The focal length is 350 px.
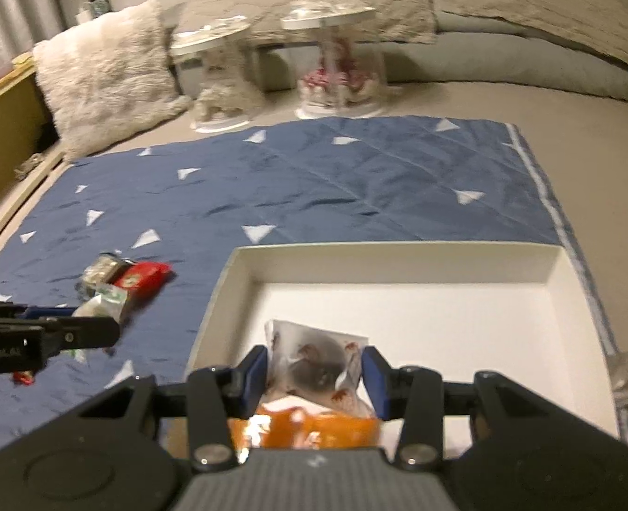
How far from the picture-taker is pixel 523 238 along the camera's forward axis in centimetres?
34.9

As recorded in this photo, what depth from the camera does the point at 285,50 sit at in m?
0.77

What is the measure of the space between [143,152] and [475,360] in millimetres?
707

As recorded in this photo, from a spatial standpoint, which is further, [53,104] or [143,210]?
[53,104]

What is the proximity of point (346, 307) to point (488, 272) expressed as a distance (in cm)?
14.2

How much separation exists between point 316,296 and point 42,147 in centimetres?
107.6

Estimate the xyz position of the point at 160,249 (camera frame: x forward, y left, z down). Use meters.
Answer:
(0.439, 0.208, -0.010)

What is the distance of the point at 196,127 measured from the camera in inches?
29.60

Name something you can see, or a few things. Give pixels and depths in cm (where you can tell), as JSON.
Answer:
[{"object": "clear wrapper", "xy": [317, 363]}, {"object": "white tray", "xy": [410, 256], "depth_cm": 30.8}, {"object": "orange packet", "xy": [307, 429], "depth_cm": 22.6}]

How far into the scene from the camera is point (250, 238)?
1.377 ft

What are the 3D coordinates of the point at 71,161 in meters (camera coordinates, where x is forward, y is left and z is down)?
(0.710, 0.622, -0.249)

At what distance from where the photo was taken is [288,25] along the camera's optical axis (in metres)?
0.55

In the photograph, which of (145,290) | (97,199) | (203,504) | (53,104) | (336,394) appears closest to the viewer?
(203,504)

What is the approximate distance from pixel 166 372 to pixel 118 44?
792 millimetres

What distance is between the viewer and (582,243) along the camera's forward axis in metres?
0.34

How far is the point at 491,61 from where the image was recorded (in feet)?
2.24

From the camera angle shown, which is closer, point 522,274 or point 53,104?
point 522,274

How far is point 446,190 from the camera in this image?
1.392ft
